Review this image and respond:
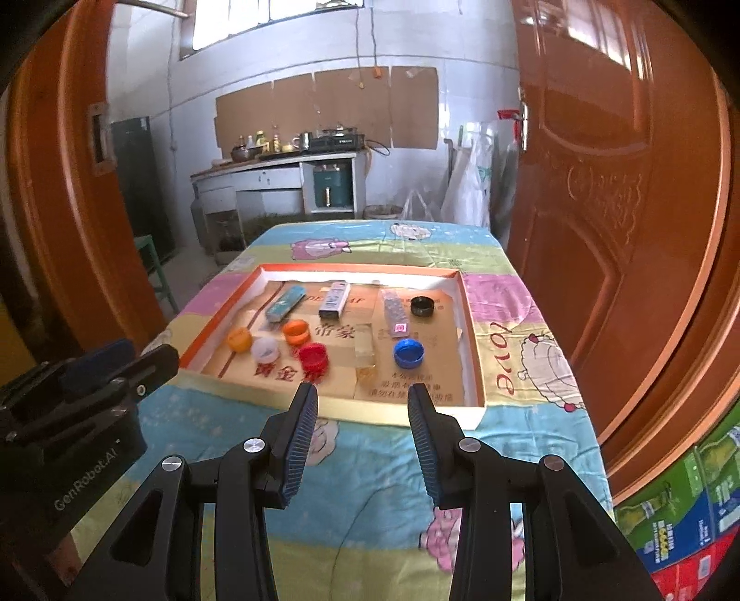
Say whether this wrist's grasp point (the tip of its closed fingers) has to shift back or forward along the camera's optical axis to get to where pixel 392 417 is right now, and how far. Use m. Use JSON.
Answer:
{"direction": "forward", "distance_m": 0.091}

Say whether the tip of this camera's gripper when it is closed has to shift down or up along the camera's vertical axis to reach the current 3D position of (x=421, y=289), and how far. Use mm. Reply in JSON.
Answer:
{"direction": "up", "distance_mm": 75}

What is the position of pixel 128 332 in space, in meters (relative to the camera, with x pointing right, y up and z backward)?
(-0.319, -0.021, -0.288)

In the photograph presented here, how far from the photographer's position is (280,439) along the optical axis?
82 millimetres

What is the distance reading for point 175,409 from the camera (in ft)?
0.788

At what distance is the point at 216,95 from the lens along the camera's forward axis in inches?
63.77

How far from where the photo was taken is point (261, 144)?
1815 millimetres

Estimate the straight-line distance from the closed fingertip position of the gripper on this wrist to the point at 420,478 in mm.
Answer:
112

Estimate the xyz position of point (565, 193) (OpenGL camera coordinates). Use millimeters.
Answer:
(532, 329, -566)

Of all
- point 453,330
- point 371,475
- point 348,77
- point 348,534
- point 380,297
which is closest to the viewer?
point 348,534

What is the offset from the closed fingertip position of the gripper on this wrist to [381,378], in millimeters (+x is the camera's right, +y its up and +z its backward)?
(15, -23, -142)

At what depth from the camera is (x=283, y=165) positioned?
152.7 cm

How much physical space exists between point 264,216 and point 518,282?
202.1 cm

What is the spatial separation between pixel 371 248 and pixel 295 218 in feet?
5.330

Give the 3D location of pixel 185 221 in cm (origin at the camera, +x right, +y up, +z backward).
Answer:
(-177.1, 94.9, -231.3)

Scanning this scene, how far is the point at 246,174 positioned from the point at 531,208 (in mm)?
1623

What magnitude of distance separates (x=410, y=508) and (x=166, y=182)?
3.153 m

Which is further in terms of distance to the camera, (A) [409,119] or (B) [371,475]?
(A) [409,119]

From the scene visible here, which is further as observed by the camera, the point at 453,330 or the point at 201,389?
the point at 453,330

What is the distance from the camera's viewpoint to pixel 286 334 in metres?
0.311

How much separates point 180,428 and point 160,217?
2.836 meters

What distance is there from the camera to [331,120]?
173.3 cm

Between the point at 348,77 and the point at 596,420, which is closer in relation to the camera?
the point at 596,420

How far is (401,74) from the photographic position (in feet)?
4.785

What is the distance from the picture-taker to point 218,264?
2054 mm

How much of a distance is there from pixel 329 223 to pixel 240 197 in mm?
1448

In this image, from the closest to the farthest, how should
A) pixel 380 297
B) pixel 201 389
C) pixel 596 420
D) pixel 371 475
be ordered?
pixel 371 475 → pixel 201 389 → pixel 380 297 → pixel 596 420
